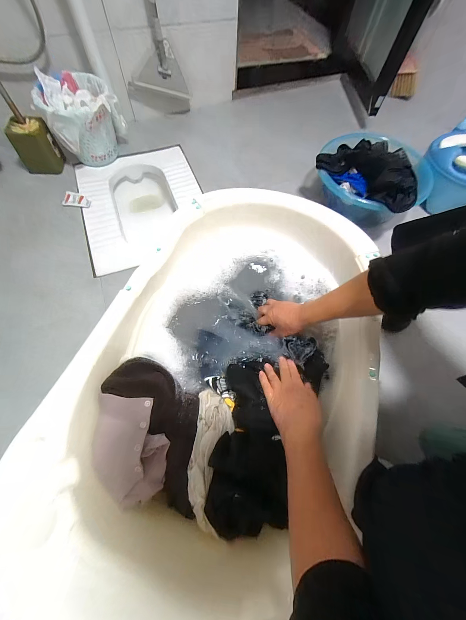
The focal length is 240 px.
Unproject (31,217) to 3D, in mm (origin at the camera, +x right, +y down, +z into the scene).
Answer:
(-691, -317, 824)

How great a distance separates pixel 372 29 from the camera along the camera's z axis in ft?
3.496

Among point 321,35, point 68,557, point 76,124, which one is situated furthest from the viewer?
point 321,35

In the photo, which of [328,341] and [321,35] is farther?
[321,35]

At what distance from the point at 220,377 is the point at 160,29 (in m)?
1.264

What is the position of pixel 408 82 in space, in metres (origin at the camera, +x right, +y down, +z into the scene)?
(0.843, -1.095, 1.154)

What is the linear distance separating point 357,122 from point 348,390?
61.60 inches

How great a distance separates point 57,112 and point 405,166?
107.6 cm

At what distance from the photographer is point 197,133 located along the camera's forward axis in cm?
121.7

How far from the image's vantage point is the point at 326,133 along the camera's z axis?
1.379 meters

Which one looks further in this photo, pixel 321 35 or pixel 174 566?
pixel 321 35

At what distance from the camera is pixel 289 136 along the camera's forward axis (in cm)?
137.6

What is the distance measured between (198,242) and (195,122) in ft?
3.103

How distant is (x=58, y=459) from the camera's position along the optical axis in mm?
352

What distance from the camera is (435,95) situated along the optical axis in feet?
3.967

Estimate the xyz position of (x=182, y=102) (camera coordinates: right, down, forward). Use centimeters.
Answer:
(-22.6, -92.1, 106.8)

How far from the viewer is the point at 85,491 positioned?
1.121ft

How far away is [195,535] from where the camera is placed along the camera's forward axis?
366mm

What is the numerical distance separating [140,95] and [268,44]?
0.864 metres

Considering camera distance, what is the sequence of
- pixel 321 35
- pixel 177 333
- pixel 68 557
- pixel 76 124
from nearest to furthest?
pixel 68 557
pixel 177 333
pixel 76 124
pixel 321 35

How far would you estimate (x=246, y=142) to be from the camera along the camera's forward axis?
52.87 inches

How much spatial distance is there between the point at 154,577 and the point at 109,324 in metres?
0.374

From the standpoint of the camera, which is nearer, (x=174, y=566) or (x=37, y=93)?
(x=174, y=566)
